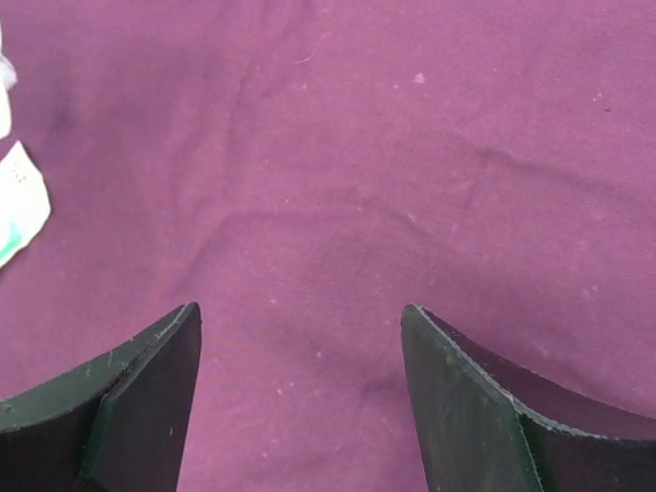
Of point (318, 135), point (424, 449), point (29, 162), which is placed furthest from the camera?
point (29, 162)

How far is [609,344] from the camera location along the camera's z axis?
178mm

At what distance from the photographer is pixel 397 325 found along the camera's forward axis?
0.679 ft

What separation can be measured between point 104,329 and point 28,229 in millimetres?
84

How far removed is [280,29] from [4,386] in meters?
0.258

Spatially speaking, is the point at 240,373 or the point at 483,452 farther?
the point at 240,373

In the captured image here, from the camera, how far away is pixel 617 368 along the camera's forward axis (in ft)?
0.577

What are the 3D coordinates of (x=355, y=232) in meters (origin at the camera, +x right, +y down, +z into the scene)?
(0.011, -0.006, 0.218)

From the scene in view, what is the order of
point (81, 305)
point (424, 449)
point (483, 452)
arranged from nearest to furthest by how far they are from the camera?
1. point (483, 452)
2. point (424, 449)
3. point (81, 305)

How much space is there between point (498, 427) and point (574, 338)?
0.400ft

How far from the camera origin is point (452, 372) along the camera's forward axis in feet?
0.326

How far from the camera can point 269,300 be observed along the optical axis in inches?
9.10

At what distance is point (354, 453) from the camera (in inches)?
8.21

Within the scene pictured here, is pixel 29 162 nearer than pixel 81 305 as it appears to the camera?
No

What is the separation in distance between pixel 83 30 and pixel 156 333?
0.834 feet

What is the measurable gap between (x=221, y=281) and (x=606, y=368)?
0.161 m

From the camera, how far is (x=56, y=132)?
297 millimetres

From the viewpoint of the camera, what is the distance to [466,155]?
203mm

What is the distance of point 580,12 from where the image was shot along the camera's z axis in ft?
0.629

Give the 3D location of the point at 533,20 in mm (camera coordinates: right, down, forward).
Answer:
(77, -85, 198)

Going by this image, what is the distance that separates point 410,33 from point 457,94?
35mm

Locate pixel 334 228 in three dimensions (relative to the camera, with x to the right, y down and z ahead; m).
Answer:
(0.003, -0.007, 0.222)

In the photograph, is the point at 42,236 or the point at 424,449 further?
the point at 42,236
